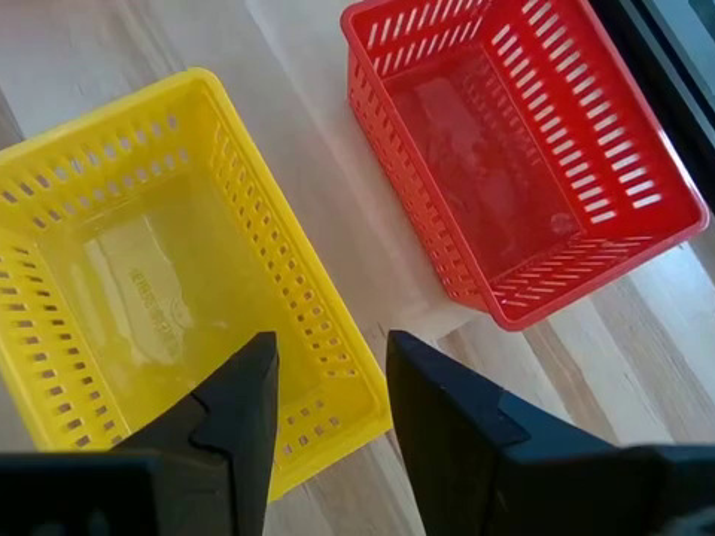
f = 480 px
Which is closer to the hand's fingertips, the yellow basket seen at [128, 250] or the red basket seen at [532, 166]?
The yellow basket

